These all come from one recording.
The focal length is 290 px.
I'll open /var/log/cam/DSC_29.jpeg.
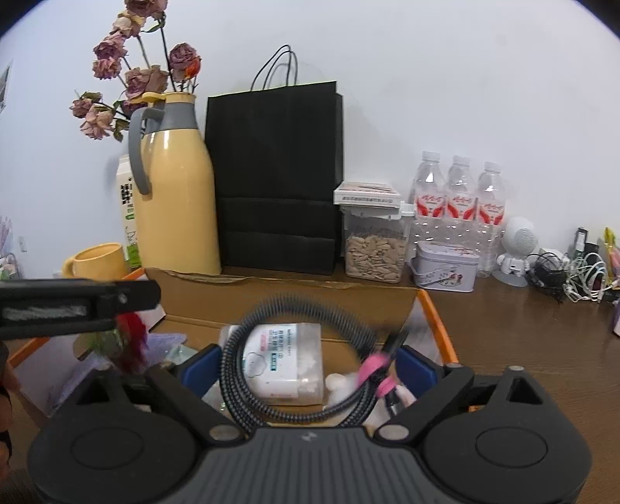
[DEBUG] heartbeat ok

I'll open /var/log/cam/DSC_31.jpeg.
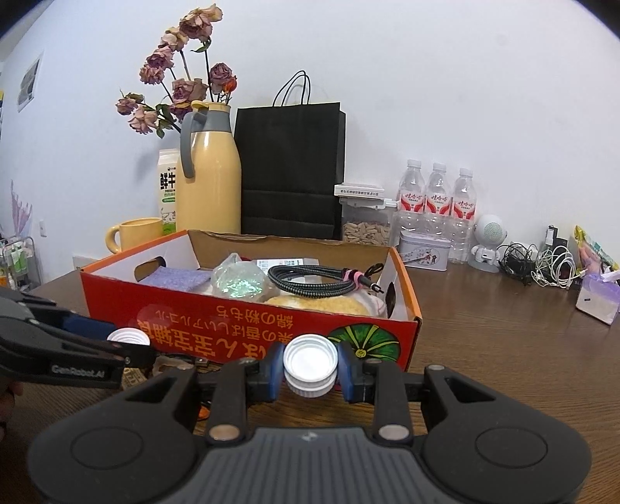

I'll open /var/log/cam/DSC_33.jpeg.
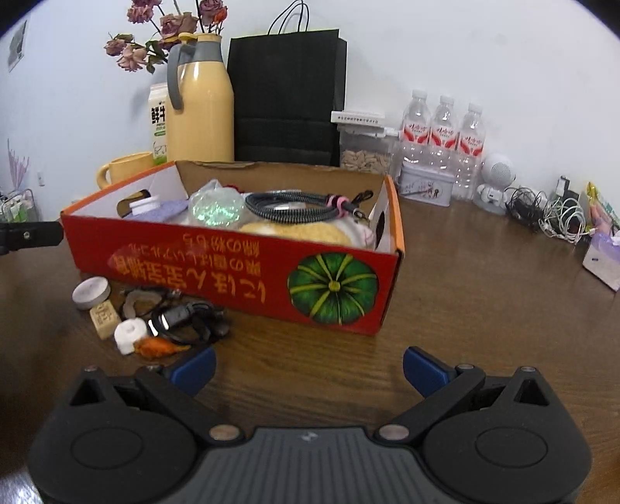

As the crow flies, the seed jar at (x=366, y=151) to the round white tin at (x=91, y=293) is 49.5 cm.
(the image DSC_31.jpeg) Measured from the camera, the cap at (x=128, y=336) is 21.7 cm away.
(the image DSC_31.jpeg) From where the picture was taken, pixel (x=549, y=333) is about 30.1 cm away.
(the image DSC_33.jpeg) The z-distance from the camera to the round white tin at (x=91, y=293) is 20.8 cm.
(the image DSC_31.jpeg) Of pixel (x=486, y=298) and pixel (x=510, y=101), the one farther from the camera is pixel (x=510, y=101).
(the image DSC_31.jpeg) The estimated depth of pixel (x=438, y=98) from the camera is 54.3 cm.
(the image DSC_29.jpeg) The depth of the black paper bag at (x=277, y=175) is 46.1 cm.
